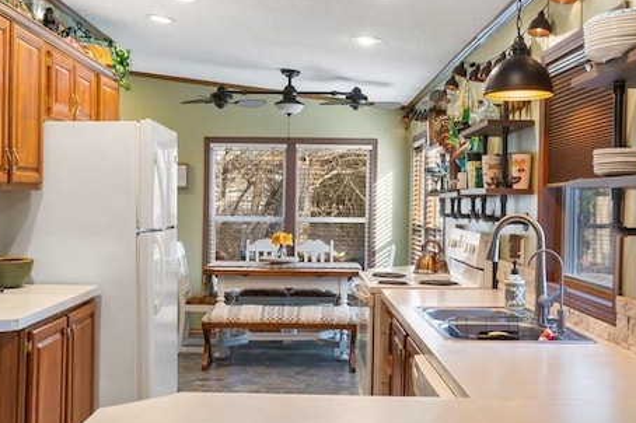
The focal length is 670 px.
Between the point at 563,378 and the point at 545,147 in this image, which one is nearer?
the point at 563,378

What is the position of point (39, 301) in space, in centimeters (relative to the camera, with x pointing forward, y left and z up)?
(288, 120, -39)

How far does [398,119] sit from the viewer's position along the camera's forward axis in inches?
274

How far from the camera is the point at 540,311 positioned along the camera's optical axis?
2.51 m

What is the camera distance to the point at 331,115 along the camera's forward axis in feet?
22.6

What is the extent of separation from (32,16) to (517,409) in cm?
305

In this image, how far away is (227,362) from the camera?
5.52 m

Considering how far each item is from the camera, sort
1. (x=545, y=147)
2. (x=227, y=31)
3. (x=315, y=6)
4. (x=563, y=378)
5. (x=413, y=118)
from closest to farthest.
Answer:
1. (x=563, y=378)
2. (x=545, y=147)
3. (x=315, y=6)
4. (x=227, y=31)
5. (x=413, y=118)

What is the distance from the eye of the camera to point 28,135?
10.7ft

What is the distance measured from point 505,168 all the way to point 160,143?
1.84 m

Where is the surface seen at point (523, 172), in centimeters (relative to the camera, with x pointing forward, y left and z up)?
(318, -97, 18)

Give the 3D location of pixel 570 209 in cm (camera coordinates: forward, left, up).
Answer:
(288, -108, 1)

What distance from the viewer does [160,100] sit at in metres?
6.74

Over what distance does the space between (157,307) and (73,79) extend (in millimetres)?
1383

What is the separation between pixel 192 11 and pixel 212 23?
25 centimetres

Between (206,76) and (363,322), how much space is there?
324cm

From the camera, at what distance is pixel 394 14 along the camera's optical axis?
3.71 metres

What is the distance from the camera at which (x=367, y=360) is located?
159 inches

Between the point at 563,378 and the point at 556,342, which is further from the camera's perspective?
the point at 556,342

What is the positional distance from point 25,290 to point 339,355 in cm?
309

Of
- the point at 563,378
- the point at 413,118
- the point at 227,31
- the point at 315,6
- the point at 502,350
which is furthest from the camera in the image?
the point at 413,118

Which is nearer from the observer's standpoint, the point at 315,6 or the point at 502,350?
the point at 502,350

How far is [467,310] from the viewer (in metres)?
2.89
